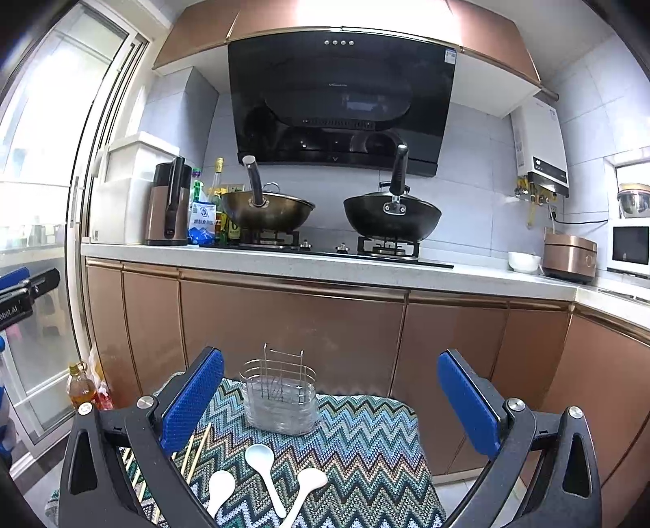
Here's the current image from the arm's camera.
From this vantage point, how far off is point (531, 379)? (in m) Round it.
0.55 m
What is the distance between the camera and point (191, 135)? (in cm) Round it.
91 cm
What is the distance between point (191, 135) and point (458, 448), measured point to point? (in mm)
1659 mm
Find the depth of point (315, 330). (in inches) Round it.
22 in
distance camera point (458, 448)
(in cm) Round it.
60 cm
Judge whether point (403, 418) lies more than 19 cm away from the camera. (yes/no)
yes
